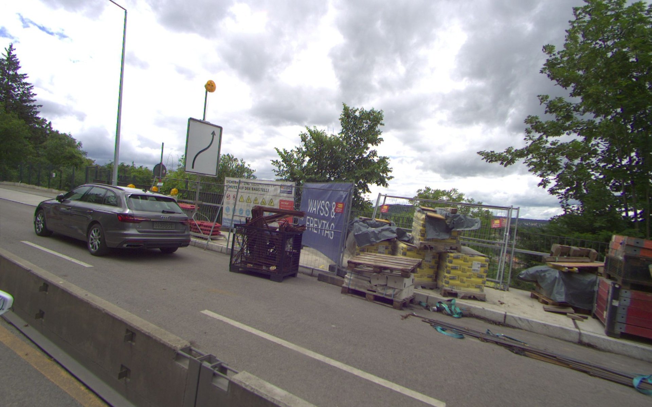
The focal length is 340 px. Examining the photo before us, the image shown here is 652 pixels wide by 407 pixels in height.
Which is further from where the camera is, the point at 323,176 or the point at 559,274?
the point at 323,176

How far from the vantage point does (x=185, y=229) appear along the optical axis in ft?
24.8

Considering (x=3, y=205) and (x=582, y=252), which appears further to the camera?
(x=3, y=205)

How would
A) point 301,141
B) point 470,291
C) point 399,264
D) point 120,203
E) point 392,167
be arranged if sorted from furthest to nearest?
1. point 301,141
2. point 392,167
3. point 120,203
4. point 470,291
5. point 399,264

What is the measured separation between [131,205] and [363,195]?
840 centimetres

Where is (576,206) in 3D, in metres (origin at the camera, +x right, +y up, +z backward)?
(7.30, 0.17, -9.83)

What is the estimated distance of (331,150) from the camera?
12.0 metres

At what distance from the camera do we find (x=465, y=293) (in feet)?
21.0

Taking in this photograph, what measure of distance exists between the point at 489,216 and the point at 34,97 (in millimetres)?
61513

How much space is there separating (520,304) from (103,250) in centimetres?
831

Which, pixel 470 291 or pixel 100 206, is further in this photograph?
pixel 100 206

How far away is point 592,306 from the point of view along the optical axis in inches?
244

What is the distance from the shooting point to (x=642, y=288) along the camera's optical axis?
539cm

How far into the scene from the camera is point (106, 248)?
6.78 metres

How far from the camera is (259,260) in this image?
694 cm

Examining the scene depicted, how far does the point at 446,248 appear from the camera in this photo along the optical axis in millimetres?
6528

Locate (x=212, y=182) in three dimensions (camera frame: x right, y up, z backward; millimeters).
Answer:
(-10803, 2711, -31389)

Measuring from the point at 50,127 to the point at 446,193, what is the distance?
85.4 m

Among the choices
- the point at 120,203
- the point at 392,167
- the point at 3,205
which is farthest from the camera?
the point at 3,205

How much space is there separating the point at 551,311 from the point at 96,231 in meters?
9.02

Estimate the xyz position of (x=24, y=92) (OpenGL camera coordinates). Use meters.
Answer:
(-43.73, 16.75, -48.42)

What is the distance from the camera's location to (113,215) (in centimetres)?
670

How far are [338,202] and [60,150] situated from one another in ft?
121
